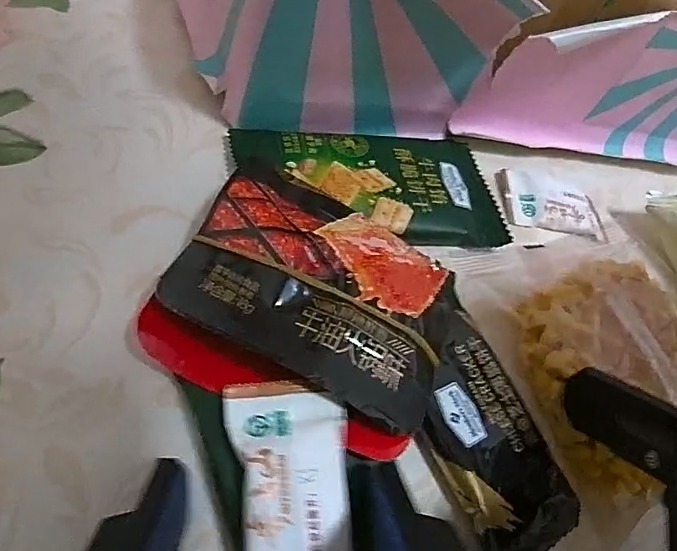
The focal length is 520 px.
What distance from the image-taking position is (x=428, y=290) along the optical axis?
155 millimetres

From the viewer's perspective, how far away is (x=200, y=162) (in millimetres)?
183

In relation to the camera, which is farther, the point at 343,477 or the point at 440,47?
the point at 440,47

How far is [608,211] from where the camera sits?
0.24 m

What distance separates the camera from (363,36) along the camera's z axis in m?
0.17

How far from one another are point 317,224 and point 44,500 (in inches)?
4.41

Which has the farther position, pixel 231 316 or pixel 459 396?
pixel 459 396

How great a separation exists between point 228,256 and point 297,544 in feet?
0.26

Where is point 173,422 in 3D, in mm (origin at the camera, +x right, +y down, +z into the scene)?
(-45, 40, 132)

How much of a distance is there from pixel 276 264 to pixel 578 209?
0.16 metres

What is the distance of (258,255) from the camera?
5.72 inches

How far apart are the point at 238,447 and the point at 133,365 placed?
0.137 ft

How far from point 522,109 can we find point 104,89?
183 millimetres

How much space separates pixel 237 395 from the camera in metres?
0.13

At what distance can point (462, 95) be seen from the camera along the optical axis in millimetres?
203

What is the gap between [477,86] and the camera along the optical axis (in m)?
0.20

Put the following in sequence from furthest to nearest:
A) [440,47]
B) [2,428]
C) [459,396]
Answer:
[440,47], [459,396], [2,428]

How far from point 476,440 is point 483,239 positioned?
81 millimetres

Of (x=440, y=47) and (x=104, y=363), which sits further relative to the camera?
(x=440, y=47)

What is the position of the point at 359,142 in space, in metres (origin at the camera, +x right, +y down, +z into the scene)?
(0.009, -0.052, 0.199)

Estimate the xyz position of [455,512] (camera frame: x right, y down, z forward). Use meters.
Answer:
(0.036, 0.069, 0.139)

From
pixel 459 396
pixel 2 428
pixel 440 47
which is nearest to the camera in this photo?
pixel 2 428

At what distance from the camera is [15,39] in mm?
201
